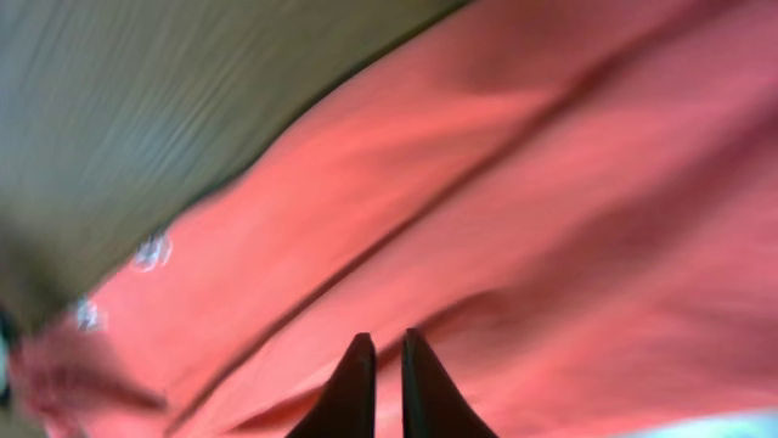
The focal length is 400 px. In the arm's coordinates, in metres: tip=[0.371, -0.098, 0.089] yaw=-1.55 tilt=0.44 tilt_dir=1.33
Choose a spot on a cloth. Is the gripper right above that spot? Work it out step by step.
Cloth: pixel (512, 200)
Going straight down, the gripper lands at: (477, 231)
Error right in the image ~ 0.014 m
Error up in the image ~ 0.017 m
Image right, in the arm's axes = (cos(yaw), sin(yaw)) = (cos(-1.55), sin(-1.55)) = (0.021, -1.000)
Image up, in the arm's axes = (-sin(yaw), cos(yaw)) = (1.000, 0.021)
Move = error right * image right + error up * image up = 0.014 * (0.021, -1.000) + 0.017 * (1.000, 0.021) = (0.017, -0.014) m
Goal = tip + move = (0.371, -0.098) + (0.017, -0.014) = (0.388, -0.112) m
Length of the move = sqrt(0.017**2 + (-0.014)**2) = 0.022 m
Lined up (within 0.02 m)? 0.022 >= 0.02, so no
